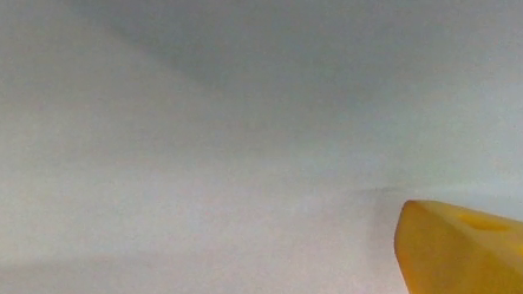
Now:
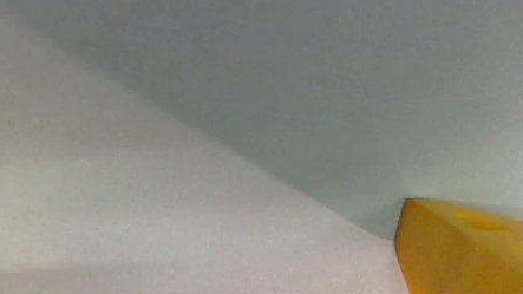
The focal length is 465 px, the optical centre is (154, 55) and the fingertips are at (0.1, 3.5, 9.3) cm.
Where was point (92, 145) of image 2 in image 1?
[94, 134]
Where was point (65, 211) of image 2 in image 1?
[65, 202]
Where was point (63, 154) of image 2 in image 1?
[65, 144]
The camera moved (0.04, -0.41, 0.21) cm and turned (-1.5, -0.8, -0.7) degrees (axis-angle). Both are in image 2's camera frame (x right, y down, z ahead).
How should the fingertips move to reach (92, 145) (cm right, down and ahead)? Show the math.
Match in image 1: (94, 134)
Lens distortion: small
With the camera's turn undone = (94, 134) rotated by (1.5, 0.8, 0.7) degrees = (100, 121)
Parallax in y = 121 - 145 = -24 px
Pixels from centre = 121 - 55 = 66 px
Depth = (focal length × move down - pixels from centre × move ahead) / parallax = (465 × (-0.41) - 66 × 0.21) / (-24) = (-190.65 - 13.86) / (-24) = -204.51 / (-24) = 8.5 cm
Right of the camera = (x - centre x) × depth / focal length = (92 - 154) × 8.5 / 465 = -1.1 cm
Down from the camera = (y - centre y) × depth / focal length = (145 - 55) × 8.5 / 465 = 1.6 cm
Offset = (right, down, depth) - fingertips = (-1.1, 1.6, 8.5) - (0.1, 3.5, 9.3) = (-1.2, -1.9, -0.8) cm
Is that point where the fingertips would close? no
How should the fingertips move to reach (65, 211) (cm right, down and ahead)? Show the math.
Match in image 1: (65, 202)
Lens distortion: small
With the camera's turn undone = (65, 202) rotated by (1.5, 0.8, 0.7) degrees = (71, 187)
Parallax in y = 187 - 211 = -24 px
Pixels from centre = 187 - 55 = 132 px
Depth = (focal length × move down - pixels from centre × move ahead) / parallax = (465 × (-0.41) - 132 × 0.21) / (-24) = (-190.65 - 27.72) / (-24) = -218.37 / (-24) = 9.1 cm
Right of the camera = (x - centre x) × depth / focal length = (65 - 154) × 9.1 / 465 = -1.7 cm
Down from the camera = (y - centre y) × depth / focal length = (211 - 55) × 9.1 / 465 = 3.1 cm
Offset = (right, down, depth) - fingertips = (-1.7, 3.1, 9.1) - (0.1, 3.5, 9.3) = (-1.8, -0.4, -0.2) cm
Is that point where the fingertips would close? yes
